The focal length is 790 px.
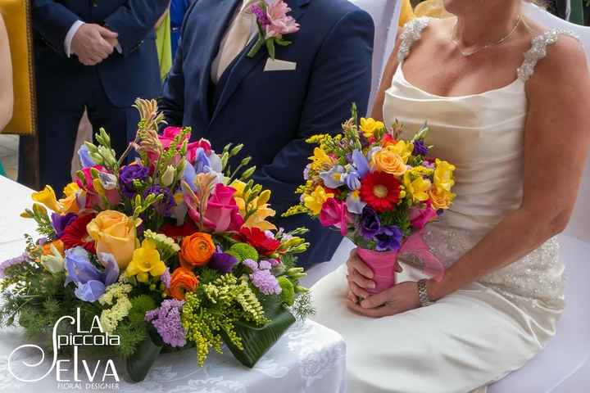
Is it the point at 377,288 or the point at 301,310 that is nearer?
the point at 301,310

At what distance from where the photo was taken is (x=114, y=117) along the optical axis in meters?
3.48

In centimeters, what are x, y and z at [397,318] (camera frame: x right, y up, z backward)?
(27, -32, -204)

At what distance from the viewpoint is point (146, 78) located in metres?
3.52

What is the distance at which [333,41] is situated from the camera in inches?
97.7

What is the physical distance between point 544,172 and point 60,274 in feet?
3.95

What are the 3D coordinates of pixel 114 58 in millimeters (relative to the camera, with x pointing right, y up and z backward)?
(-779, 595, -3396)

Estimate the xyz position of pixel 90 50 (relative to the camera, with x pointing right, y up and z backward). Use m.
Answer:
(-0.84, 0.60, -3.23)

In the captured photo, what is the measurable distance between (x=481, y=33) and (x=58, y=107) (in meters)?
1.99

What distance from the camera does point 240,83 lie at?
2.58 meters

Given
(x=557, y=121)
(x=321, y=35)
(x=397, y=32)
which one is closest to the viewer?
(x=557, y=121)

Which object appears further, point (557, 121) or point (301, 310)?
point (557, 121)

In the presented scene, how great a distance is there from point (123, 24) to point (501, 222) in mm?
1949

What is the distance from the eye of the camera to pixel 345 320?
2.10 m

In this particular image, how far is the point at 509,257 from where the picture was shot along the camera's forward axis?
6.70 ft

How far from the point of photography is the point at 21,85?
2.88 m

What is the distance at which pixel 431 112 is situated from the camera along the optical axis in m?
2.13

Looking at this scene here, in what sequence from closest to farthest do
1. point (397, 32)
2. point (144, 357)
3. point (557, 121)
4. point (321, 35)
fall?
point (144, 357) < point (557, 121) < point (321, 35) < point (397, 32)

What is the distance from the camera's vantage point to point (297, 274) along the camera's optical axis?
143 centimetres

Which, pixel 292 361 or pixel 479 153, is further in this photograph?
pixel 479 153

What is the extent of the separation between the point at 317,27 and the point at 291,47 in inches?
4.1

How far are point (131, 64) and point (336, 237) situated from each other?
1412 mm

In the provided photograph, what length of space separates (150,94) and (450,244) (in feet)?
6.23
